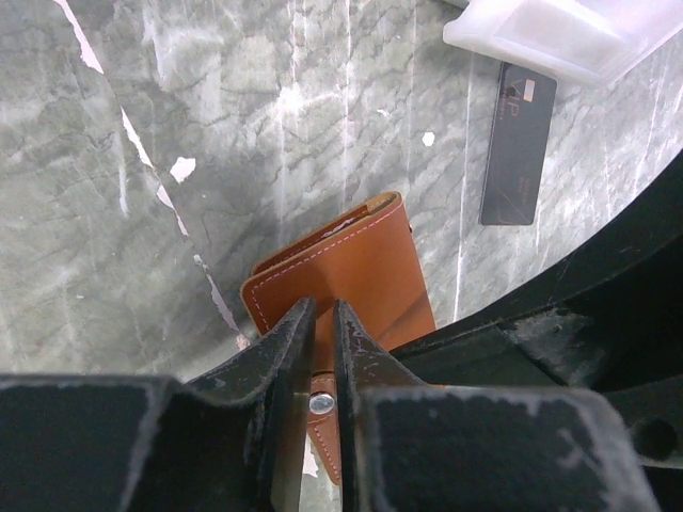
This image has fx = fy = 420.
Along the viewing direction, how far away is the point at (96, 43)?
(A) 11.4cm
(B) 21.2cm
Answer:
(A) 11.4cm
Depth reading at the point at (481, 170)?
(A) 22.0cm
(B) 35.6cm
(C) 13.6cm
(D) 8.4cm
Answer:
(A) 22.0cm
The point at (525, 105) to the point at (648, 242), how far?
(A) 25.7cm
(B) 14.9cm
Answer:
(B) 14.9cm
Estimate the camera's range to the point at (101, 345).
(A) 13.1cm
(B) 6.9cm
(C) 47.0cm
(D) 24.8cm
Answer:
(A) 13.1cm
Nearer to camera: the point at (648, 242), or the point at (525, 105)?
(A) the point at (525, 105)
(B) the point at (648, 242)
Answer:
(B) the point at (648, 242)
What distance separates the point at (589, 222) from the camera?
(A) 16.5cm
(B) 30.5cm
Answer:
(B) 30.5cm
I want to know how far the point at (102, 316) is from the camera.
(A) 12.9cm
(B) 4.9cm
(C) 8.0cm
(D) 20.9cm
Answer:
(A) 12.9cm
